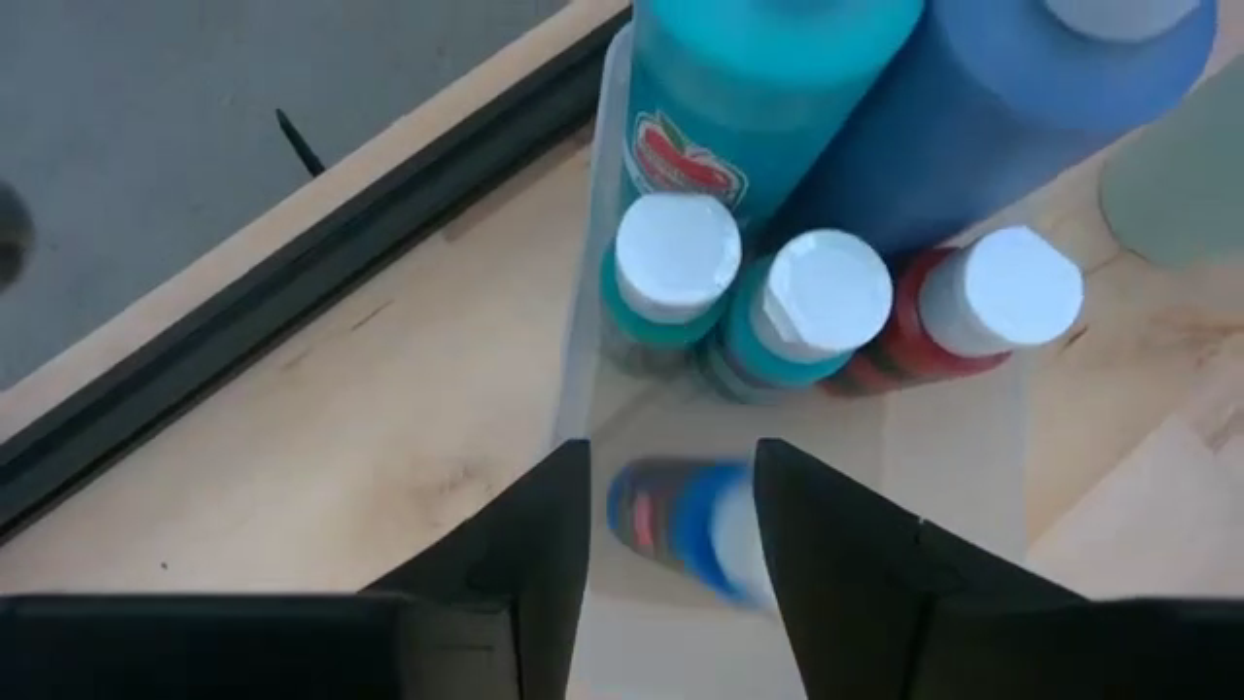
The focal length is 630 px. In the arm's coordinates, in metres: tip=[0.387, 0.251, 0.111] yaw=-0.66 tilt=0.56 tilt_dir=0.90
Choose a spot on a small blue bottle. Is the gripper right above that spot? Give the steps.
Small blue bottle: at (679, 524)
Spot straight below the gripper: (659, 478)
Error right in the image ≈ 0.004 m
Error up in the image ≈ -0.013 m
Image right, in the arm's axes = (cos(yaw), sin(yaw)) = (cos(-0.66), sin(-0.66)) = (0.790, -0.613)
Image up, in the arm's axes = (-sin(yaw), cos(yaw)) = (0.613, 0.790)
Move = error right · image right + error up · image up = 0.004 · (0.790, -0.613) + (-0.013) · (0.613, 0.790) = (-0.005, -0.013) m
Target = tip + move = (0.387, 0.251) + (-0.005, -0.013) = (0.382, 0.238) m
Length of the move = √((-0.005)² + (-0.013)²) = 0.014 m
Lined up (within 0.02 m)? 0.014 < 0.02, so yes
